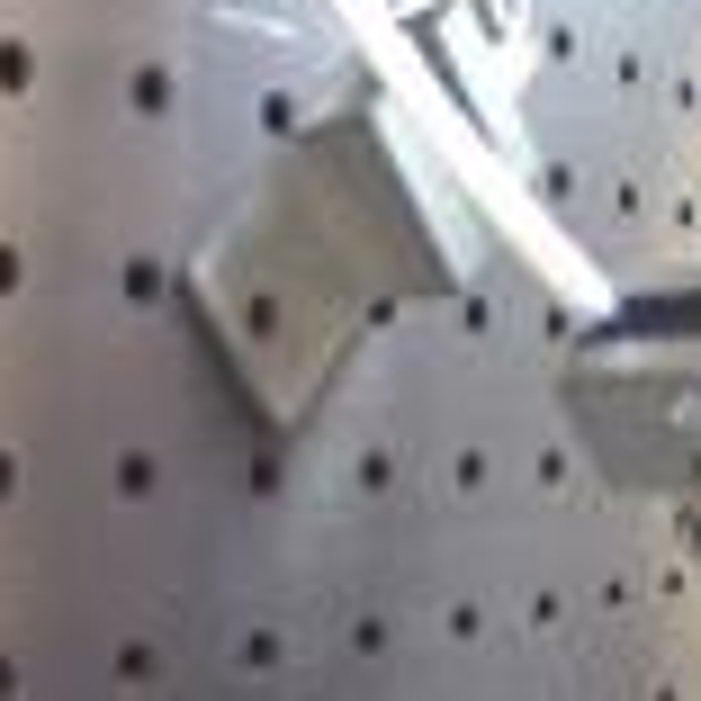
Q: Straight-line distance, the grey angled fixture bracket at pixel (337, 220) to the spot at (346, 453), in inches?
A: About 1.3 inches.
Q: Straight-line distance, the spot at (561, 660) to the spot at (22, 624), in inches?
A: About 4.9 inches.
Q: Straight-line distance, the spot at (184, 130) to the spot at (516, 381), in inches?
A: About 3.4 inches.
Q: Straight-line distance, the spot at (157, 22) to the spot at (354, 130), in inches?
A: About 1.5 inches.
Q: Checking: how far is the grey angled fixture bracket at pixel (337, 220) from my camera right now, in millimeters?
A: About 173 millimeters.
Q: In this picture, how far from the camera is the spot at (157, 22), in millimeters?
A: About 157 millimeters.
